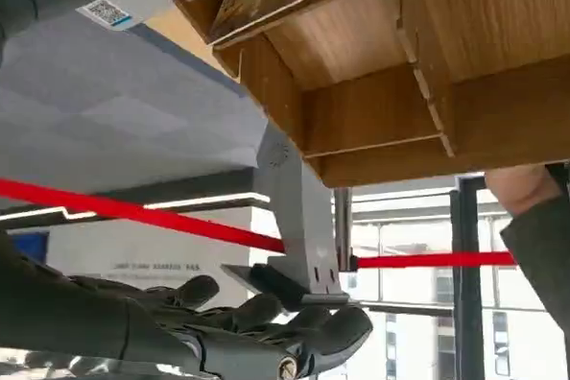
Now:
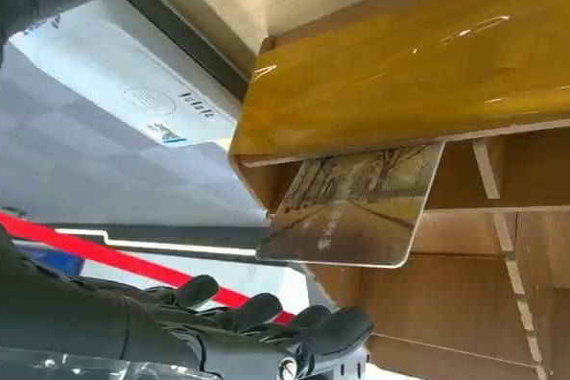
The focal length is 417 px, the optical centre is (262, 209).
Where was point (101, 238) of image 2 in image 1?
[61, 214]
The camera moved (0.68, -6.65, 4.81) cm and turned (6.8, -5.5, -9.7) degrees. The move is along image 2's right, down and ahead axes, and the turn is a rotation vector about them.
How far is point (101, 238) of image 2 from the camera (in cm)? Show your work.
Same point in image 1: (61, 214)
Lens distortion: small
Corrected for the turn = (61, 214) rotated by (-6.8, 5.5, 9.7) degrees = (105, 233)
Shift in y = 233 - 238 = -5 px, too small to triangulate
Depth by eye: about 522.0 cm
